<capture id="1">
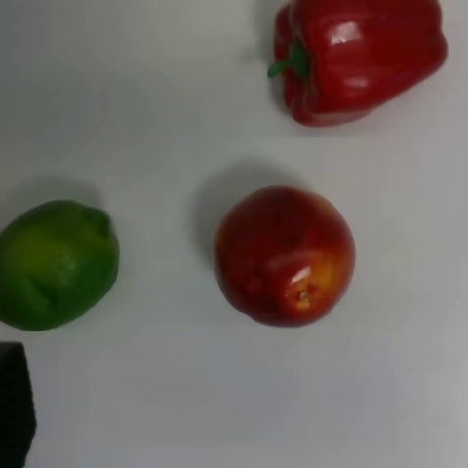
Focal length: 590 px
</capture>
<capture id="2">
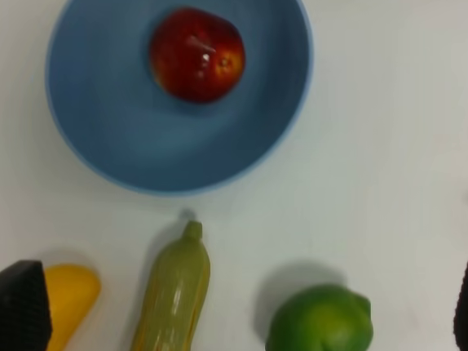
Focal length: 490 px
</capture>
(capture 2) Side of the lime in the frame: right.
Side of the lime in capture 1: left.
